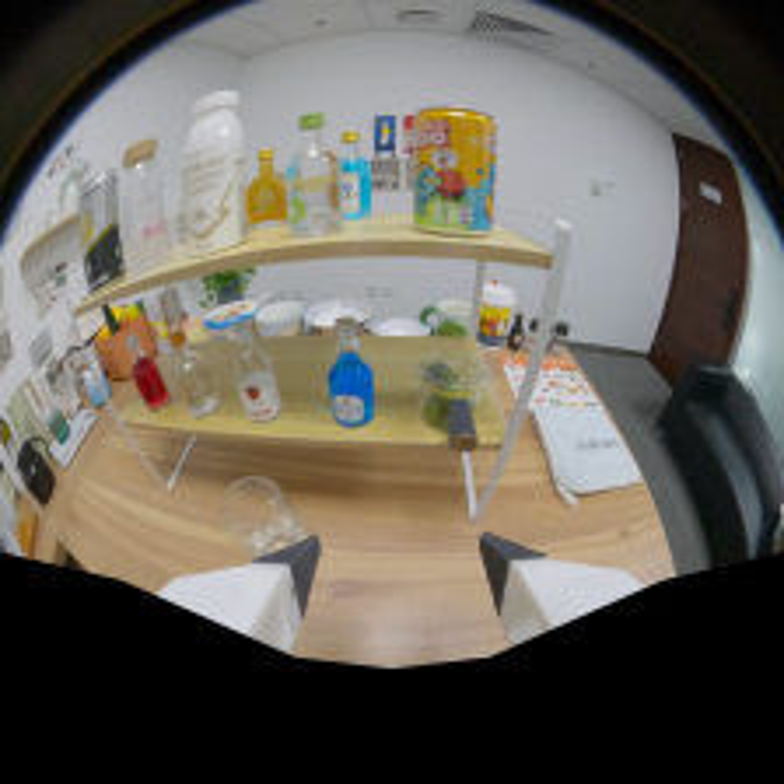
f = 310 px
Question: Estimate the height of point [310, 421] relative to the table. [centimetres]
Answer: 15.9 centimetres

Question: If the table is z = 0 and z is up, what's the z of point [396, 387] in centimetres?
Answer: 15.9 centimetres

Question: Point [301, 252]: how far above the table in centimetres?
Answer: 32.3 centimetres

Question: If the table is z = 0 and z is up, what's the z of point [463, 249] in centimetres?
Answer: 32.4 centimetres

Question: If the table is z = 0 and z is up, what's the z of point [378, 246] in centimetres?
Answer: 32.4 centimetres

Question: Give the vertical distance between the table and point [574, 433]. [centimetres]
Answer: 1.9 centimetres

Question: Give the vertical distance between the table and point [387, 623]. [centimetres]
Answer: 0.0 centimetres

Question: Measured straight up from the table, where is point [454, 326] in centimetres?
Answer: 6.8 centimetres

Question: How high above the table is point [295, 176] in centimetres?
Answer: 37.5 centimetres

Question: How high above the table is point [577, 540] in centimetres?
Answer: 0.0 centimetres

